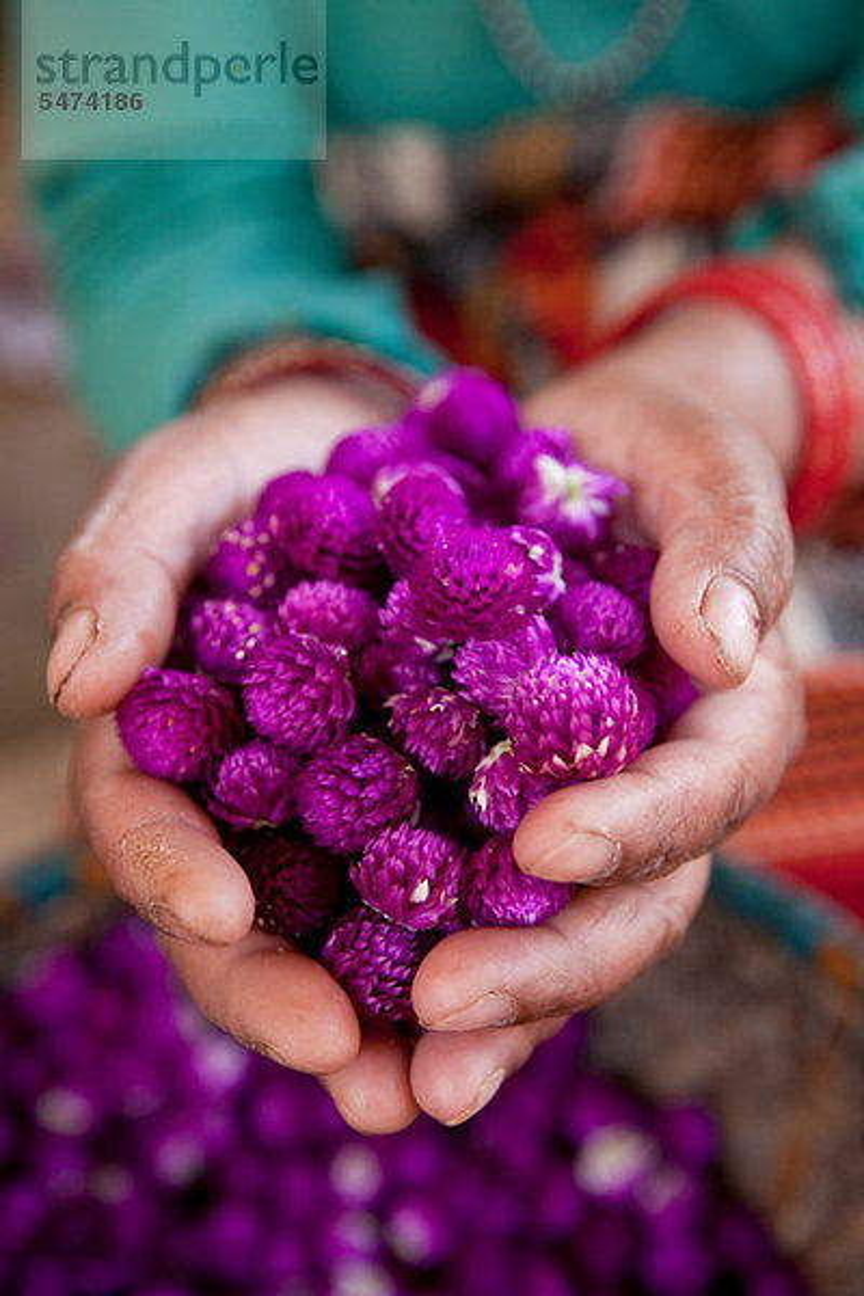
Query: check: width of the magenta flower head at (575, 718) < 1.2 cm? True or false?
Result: False.
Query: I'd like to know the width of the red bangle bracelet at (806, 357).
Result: 6.6 cm.
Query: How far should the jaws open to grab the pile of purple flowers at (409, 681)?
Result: 10.6 cm.
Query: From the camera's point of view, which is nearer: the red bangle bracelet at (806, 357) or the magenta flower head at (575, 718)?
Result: The magenta flower head.
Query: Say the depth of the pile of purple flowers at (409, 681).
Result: 35.4 cm.
